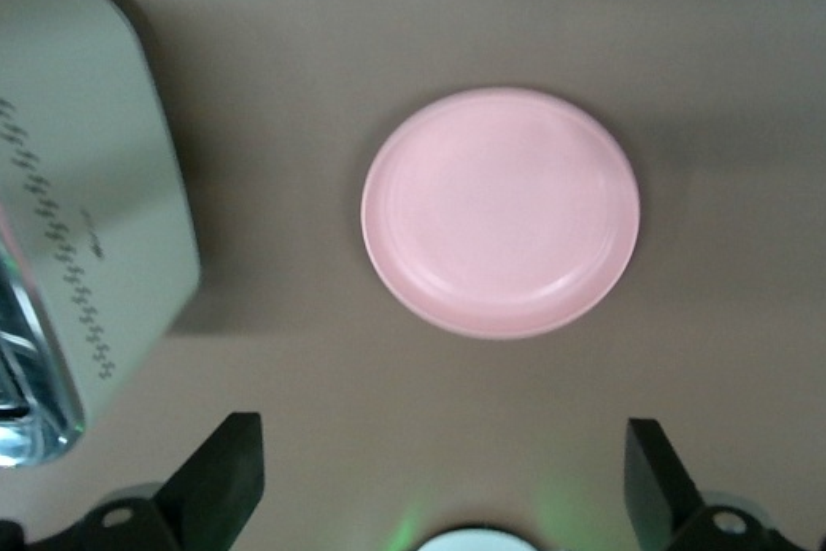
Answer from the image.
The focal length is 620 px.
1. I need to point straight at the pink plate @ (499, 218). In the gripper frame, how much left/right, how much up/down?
right: 0.8 in, up: 1.4 in
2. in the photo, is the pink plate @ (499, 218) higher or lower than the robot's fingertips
higher
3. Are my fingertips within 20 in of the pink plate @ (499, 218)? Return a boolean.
true
